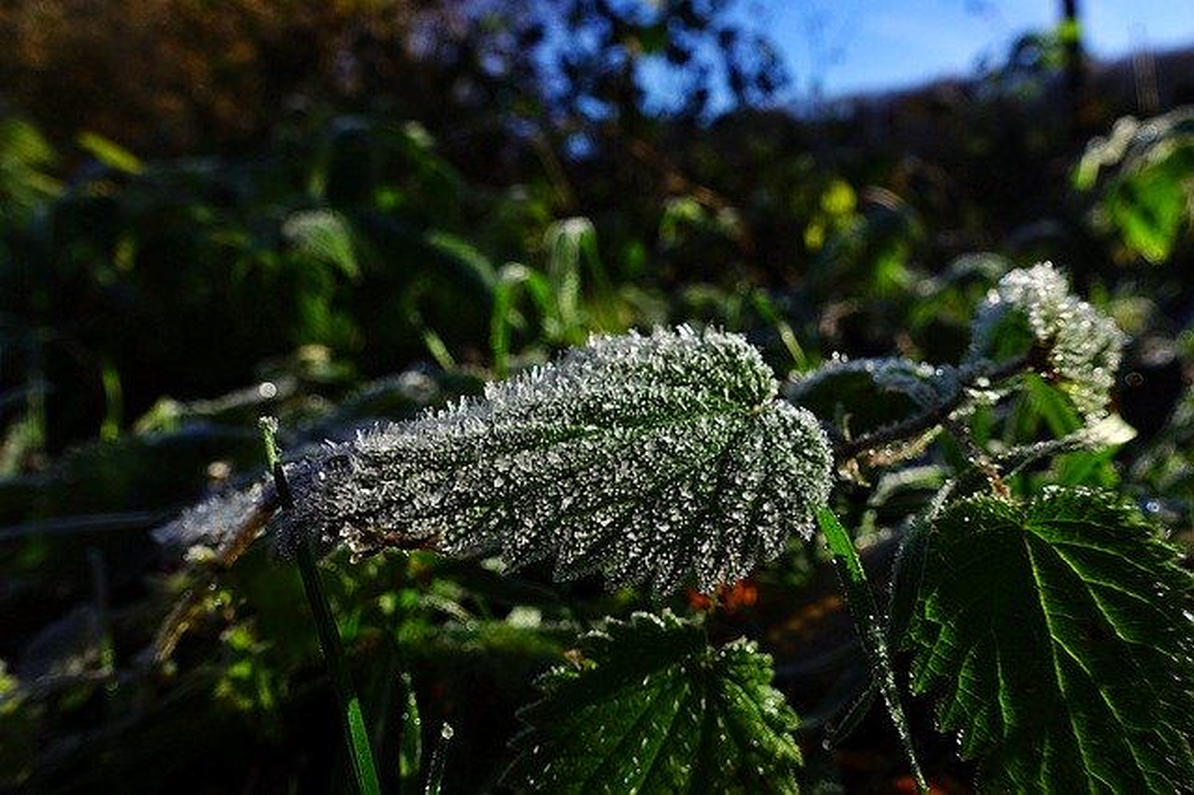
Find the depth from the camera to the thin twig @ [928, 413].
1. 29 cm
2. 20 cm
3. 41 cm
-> 2. 20 cm
